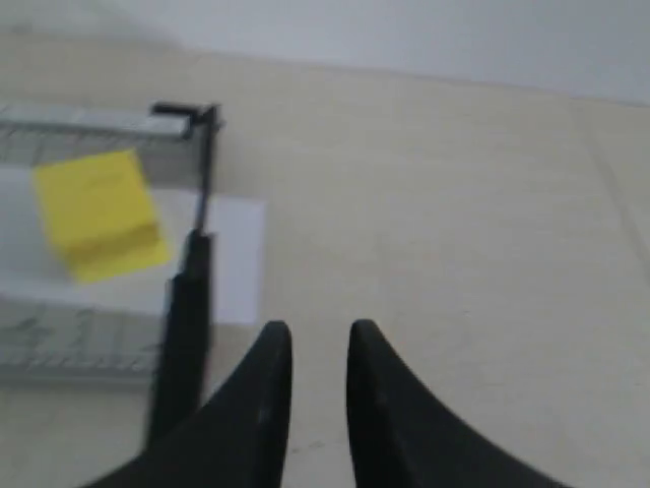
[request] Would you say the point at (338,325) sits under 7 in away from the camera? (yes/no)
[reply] no
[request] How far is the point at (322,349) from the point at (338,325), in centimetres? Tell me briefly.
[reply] Straight-line distance, the point at (322,349) to the point at (338,325): 2.3 cm.
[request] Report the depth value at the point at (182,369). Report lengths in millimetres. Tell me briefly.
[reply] From the viewpoint of this photo, the point at (182,369) is 224 mm away.
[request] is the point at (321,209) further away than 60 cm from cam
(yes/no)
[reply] no
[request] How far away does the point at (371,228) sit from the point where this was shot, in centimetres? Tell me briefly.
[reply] From the lens, the point at (371,228) is about 44.1 cm away.
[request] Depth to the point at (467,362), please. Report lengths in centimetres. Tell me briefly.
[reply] The point at (467,362) sits 38.6 cm from the camera.
